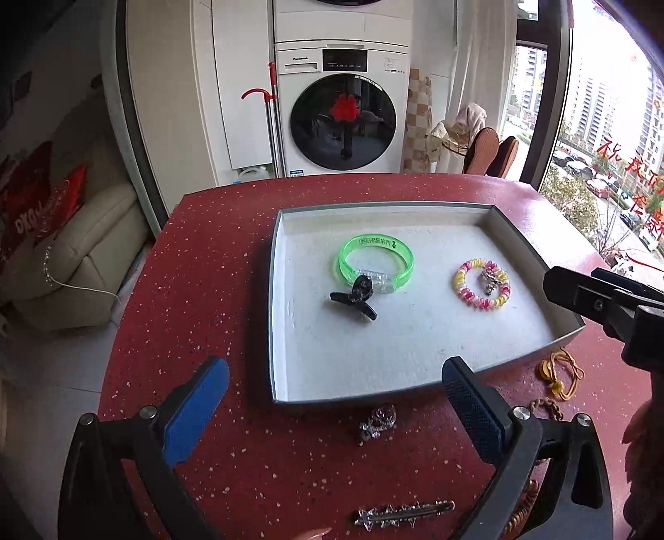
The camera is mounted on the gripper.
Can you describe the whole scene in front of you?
I'm looking at a speckled red table with a shallow tray on it, holding a green wristband, a beaded bracelet and a small black clip. More accessories, including sparkly silvery pieces and a yellow hair tie, lie on the table outside the tray. Behind the table are a white front-loading washing machine, a sofa with red cushions and a window overlooking tall buildings and parked cars.

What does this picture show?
It shows small hair accessories and bracelets in and around a tray on a red table, with gripper jaws in the foreground and a home interior behind.

Which has the lower depth value, the washing machine at pixel 341,112 or the silver brooch at pixel 377,422?
silver brooch

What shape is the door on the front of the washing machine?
Round

